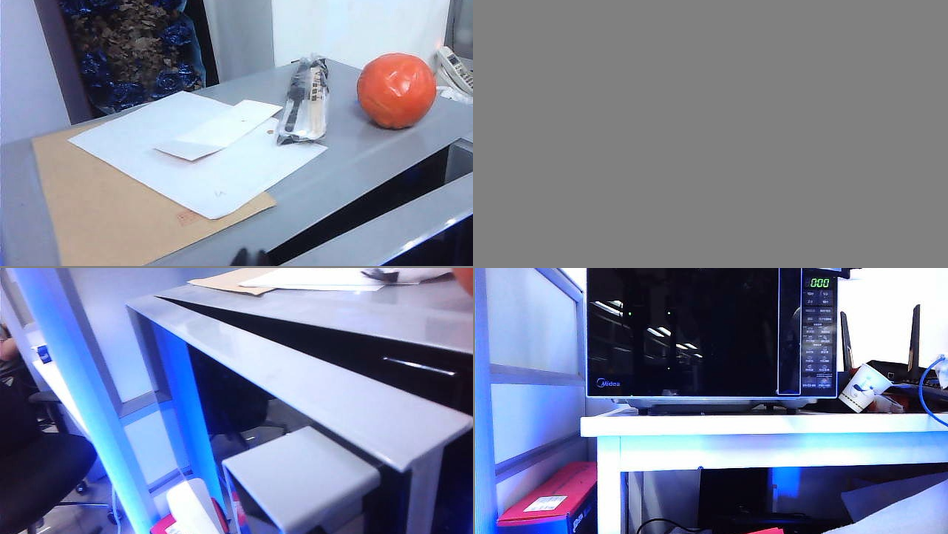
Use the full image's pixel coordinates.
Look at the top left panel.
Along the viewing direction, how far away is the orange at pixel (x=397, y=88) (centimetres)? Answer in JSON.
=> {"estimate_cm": 37.2}
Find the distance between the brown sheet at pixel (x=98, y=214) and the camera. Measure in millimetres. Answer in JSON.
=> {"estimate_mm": 297}
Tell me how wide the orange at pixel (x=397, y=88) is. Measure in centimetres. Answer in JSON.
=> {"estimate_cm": 7.5}
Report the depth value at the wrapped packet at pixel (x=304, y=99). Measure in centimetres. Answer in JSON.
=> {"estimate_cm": 45.5}
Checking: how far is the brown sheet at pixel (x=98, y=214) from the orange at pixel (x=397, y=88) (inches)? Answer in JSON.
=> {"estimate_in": 10.5}
